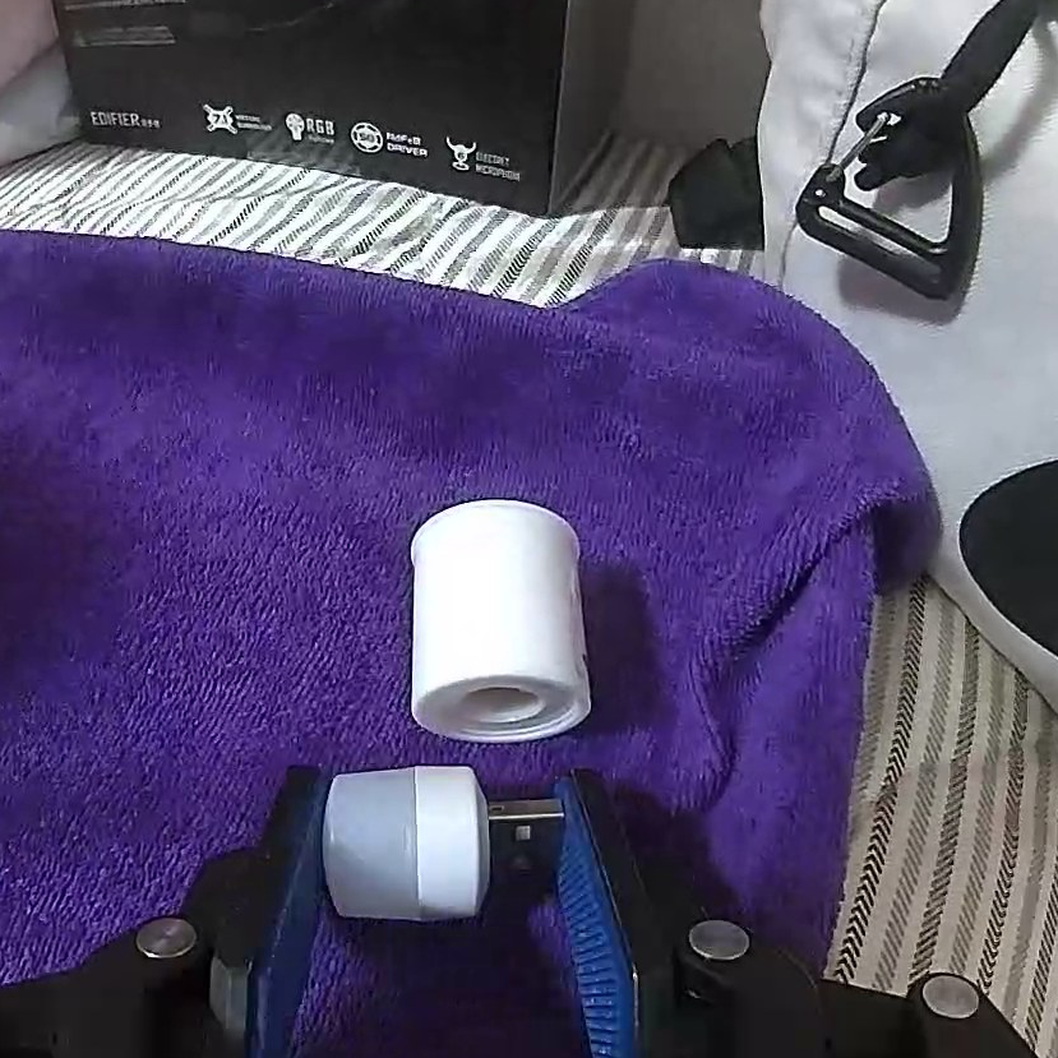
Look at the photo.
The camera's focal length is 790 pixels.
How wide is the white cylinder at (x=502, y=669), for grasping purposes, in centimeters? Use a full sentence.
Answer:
To grasp the white cylinder at (x=502, y=669), the gripper must open about 2.6 centimeters.
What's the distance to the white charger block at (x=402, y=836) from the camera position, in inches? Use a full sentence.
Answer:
The distance between the lens and the white charger block at (x=402, y=836) is 4.1 inches.
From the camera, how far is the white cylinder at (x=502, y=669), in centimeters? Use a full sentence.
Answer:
The camera sees the white cylinder at (x=502, y=669) at a depth of 11.3 centimeters.
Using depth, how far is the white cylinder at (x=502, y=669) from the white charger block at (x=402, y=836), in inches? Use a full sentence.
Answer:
The direct distance between the white cylinder at (x=502, y=669) and the white charger block at (x=402, y=836) works out to 1.1 inches.
